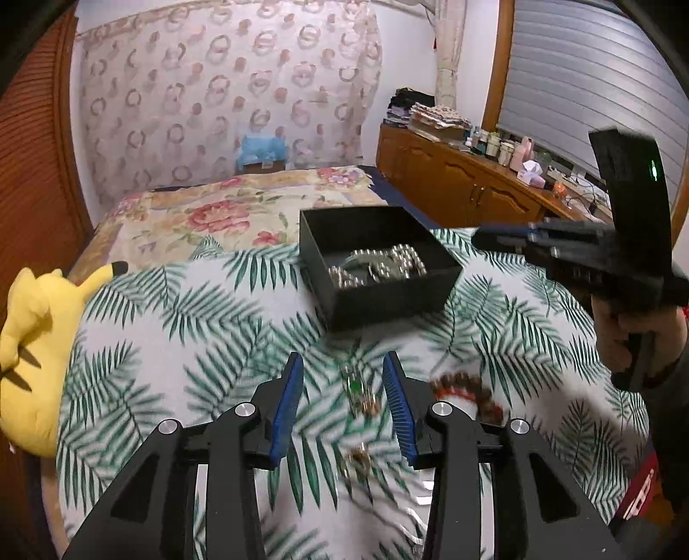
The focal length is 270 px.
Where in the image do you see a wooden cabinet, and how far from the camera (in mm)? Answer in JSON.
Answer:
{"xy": [465, 181], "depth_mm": 1345}

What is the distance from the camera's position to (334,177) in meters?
1.319

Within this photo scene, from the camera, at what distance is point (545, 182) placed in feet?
3.422

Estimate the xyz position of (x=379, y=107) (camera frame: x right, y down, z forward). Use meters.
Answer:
(0.295, -1.565, 1.817)

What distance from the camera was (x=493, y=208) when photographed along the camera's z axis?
1.220m

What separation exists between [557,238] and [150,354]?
36.9cm

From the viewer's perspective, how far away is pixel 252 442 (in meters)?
0.066

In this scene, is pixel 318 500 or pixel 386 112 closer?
pixel 318 500

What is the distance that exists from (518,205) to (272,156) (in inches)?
64.30

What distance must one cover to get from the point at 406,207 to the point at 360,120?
3.950 ft

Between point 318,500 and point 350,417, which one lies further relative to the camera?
point 350,417

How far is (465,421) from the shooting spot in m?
0.069

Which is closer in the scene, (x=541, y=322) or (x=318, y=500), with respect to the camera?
(x=318, y=500)

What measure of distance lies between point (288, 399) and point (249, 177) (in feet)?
4.512

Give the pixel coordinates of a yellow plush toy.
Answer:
(38, 344)

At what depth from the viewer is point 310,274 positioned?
0.880 ft

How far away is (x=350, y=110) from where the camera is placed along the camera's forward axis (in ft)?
5.662

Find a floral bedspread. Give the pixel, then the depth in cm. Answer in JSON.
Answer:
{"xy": [241, 215], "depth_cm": 94.9}

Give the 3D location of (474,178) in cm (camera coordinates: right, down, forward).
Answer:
(74.2, -65.8, 128.4)

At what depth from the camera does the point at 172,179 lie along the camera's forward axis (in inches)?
61.15

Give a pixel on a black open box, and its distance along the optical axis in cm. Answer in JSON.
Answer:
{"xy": [379, 267], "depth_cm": 29.3}
